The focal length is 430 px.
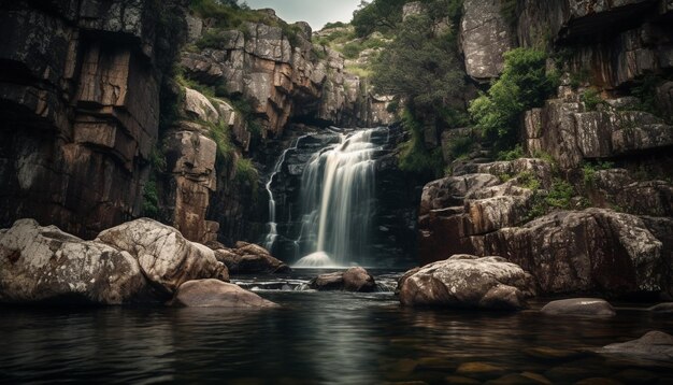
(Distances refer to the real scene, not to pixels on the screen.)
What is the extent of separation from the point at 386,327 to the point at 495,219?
9.77 metres

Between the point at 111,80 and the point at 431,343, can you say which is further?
the point at 111,80

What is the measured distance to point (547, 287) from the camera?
13.9 metres

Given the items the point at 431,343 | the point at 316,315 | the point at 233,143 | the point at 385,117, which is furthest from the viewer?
the point at 385,117

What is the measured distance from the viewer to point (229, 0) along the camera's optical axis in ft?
164

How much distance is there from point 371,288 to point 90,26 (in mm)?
17229

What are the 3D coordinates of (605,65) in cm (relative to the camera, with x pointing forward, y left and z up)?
(2133, -1325, 627)

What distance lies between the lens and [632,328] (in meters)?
7.95

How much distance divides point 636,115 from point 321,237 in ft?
75.7

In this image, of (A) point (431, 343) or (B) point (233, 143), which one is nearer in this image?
(A) point (431, 343)

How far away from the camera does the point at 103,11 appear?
20062 millimetres

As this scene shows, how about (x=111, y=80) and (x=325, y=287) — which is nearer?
(x=325, y=287)

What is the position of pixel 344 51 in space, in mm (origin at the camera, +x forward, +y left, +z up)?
(70000, -1302, 22824)

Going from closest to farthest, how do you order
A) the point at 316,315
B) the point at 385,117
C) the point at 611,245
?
the point at 316,315 → the point at 611,245 → the point at 385,117

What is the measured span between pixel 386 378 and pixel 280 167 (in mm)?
37370

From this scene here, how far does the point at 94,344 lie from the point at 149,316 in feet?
10.6

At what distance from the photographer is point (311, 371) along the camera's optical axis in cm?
519

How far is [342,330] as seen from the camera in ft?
27.4

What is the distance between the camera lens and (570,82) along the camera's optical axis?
73.2ft

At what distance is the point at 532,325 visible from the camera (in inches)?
340

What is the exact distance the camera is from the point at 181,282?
12914 millimetres

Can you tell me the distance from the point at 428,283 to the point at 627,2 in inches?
624

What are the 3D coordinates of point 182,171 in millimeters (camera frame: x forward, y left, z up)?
(28969, 10307, 1401)
